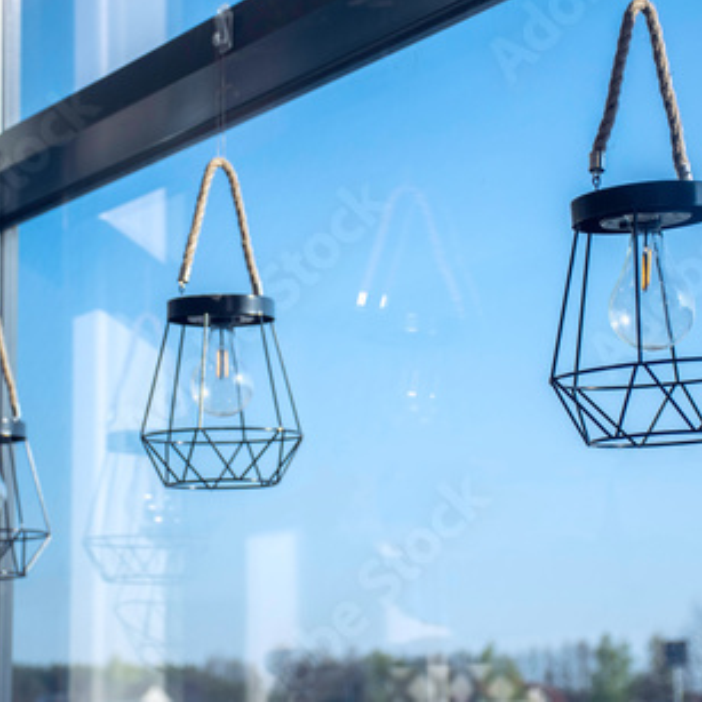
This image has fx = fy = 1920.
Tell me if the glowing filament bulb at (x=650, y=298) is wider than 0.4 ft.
Nope
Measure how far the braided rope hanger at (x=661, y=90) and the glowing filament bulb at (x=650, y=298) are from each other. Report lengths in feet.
Roughly 0.5 ft
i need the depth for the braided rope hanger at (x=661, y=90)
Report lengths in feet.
Roughly 4.4 ft
